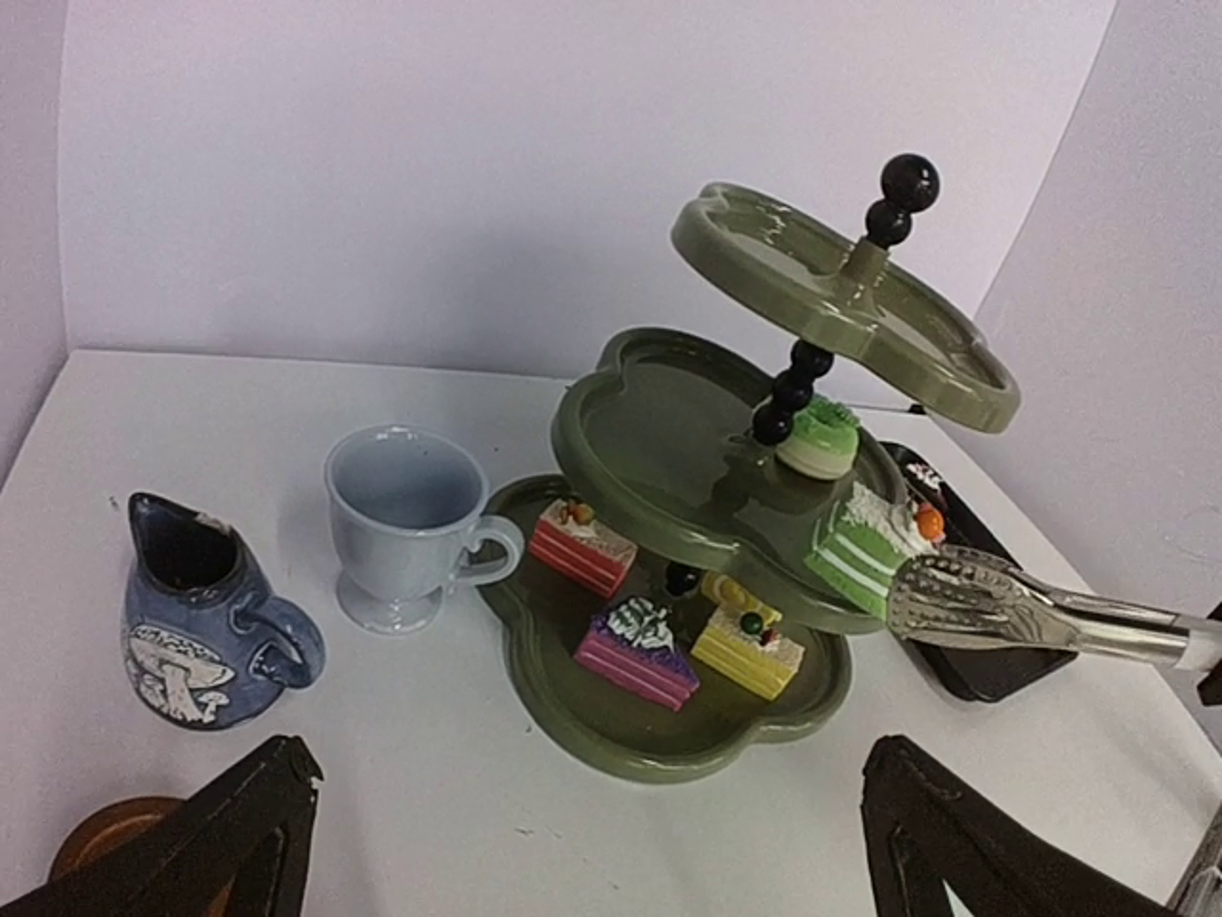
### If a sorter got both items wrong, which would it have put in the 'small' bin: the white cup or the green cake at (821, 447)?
The white cup.

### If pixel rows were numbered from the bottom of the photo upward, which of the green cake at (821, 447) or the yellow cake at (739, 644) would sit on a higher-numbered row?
The green cake.

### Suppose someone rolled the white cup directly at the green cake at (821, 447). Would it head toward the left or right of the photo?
Right.

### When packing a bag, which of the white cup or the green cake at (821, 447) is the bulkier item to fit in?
The white cup.

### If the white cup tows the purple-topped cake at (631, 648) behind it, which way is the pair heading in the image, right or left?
Left.

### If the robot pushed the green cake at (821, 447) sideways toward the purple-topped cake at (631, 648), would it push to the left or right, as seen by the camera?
Left.

